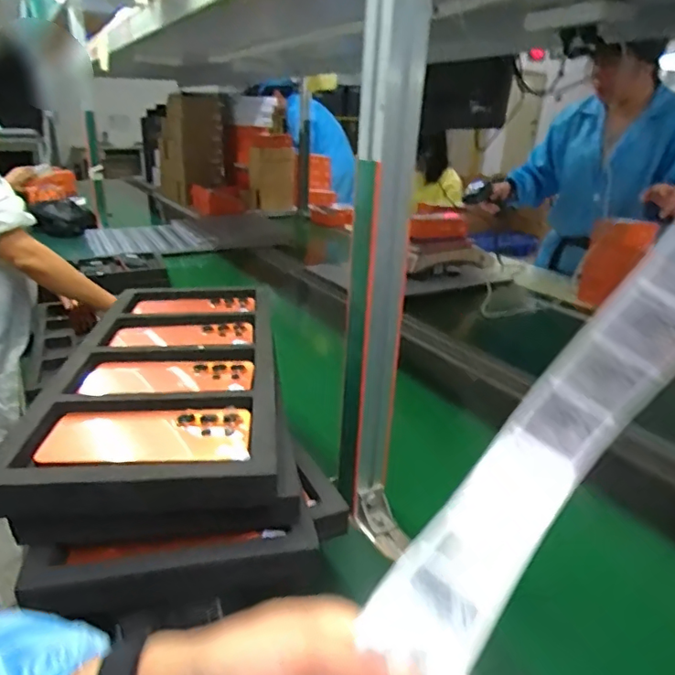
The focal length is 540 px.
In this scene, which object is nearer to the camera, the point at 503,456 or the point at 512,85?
the point at 503,456

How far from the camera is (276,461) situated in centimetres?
40.2

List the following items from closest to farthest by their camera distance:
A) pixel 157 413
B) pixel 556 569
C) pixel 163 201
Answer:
pixel 157 413 < pixel 556 569 < pixel 163 201

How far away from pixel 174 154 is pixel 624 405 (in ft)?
8.376

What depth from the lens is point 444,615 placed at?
24.3 cm

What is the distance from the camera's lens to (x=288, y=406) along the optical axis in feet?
7.216

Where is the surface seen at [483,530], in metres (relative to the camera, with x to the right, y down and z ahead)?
(0.081, 0.108, 0.303)

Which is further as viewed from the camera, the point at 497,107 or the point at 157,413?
the point at 497,107

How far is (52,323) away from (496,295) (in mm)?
1205

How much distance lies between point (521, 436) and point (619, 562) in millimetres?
714

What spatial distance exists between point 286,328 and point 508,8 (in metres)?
1.336

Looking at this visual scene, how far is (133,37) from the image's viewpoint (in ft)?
4.039

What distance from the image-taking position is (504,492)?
0.318 metres

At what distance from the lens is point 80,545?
40.0 cm

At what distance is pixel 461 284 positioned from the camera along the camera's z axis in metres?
1.673

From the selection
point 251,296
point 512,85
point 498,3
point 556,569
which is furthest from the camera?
point 512,85

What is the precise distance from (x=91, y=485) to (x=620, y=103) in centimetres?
171.2

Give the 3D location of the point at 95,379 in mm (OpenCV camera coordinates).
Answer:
(-252, 44, 547)

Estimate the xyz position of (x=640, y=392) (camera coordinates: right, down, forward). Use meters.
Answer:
(0.168, 0.031, 0.309)

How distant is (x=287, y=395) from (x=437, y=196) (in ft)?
3.526

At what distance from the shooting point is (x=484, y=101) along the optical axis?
5.347 feet

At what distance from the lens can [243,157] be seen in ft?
8.375

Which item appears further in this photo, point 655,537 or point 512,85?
point 512,85
